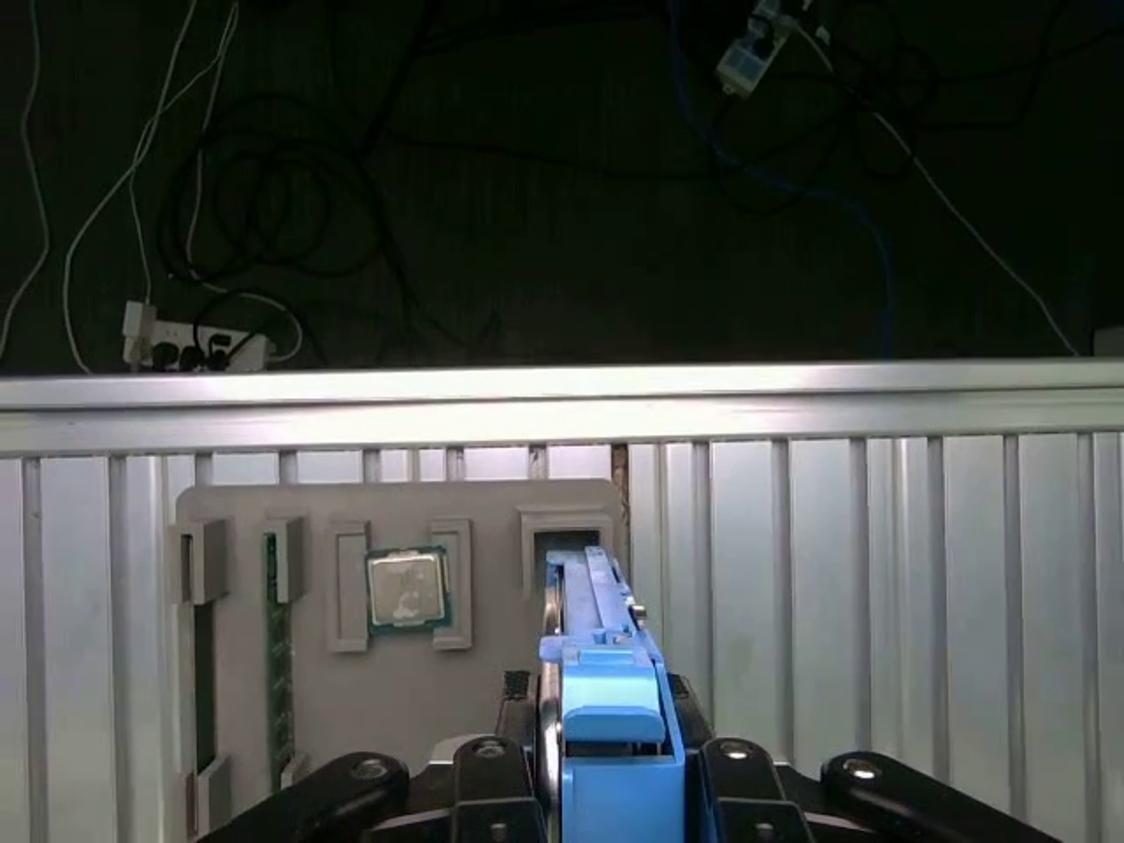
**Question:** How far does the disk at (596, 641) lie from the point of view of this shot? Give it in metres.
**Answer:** Roughly 0.158 m.

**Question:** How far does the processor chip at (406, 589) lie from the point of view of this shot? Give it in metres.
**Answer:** Roughly 0.312 m.

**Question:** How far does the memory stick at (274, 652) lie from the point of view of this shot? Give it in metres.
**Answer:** Roughly 0.302 m.

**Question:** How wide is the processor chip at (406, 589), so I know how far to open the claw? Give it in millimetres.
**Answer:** I'd say 35 mm.

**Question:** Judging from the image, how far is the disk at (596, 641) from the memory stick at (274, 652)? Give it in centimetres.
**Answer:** I get 20.2 cm.

